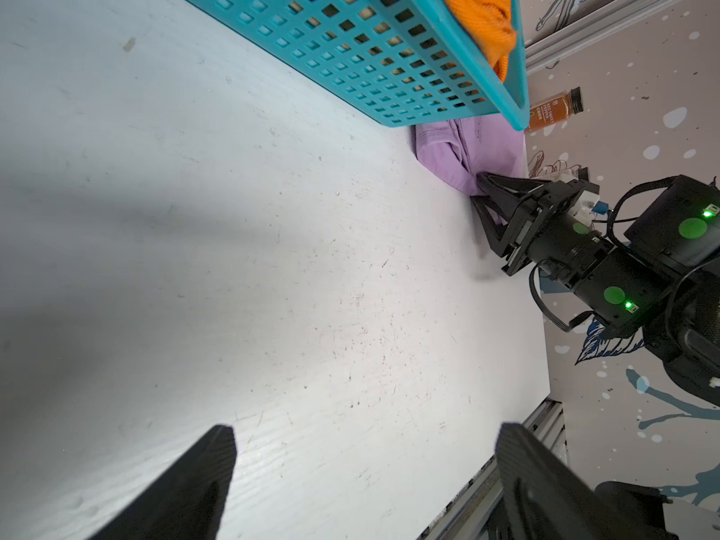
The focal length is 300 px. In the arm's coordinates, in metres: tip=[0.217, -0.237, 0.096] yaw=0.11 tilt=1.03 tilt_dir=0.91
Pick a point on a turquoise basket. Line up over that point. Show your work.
Turquoise basket: at (393, 55)
Spot straight below the gripper: (240, 396)
Gap right in the picture ≈ 0.036 m
Gap up in the picture ≈ 0.166 m
Picture right, in the arm's axes = (cos(yaw), sin(yaw)) = (cos(0.11), sin(0.11)) = (0.994, 0.110)
Picture up, in the arm's axes = (-sin(yaw), cos(yaw)) = (-0.110, 0.994)
Move = gap right * picture right + gap up * picture up = 0.036 * (0.994, 0.110) + 0.166 * (-0.110, 0.994) = (0.018, 0.169) m
New position = tip + move = (0.217, -0.237) + (0.018, 0.169) = (0.235, -0.068) m
Length of the move = sqrt(0.018^2 + 0.169^2) = 0.170 m
Lined up before the move (within 0.02 m)? 0.170 >= 0.02, so no
